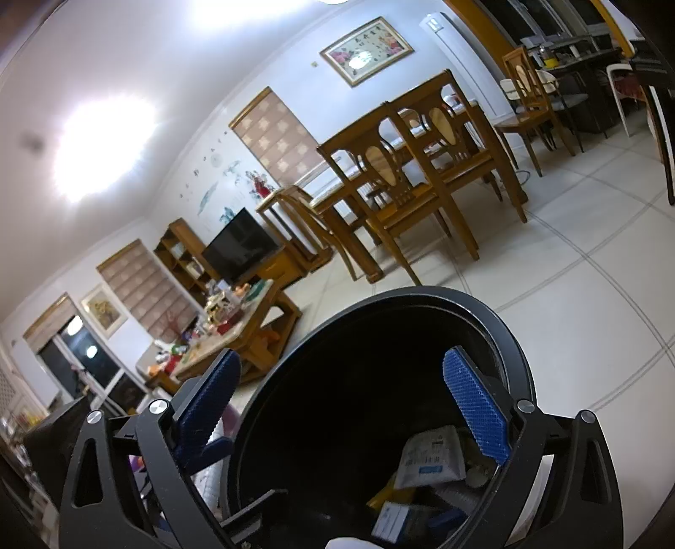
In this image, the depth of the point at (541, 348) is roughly 731 millimeters.
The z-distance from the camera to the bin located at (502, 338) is 137 millimeters.
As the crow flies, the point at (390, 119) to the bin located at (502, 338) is 1286 millimeters.
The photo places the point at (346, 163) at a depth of 3109 millimeters.
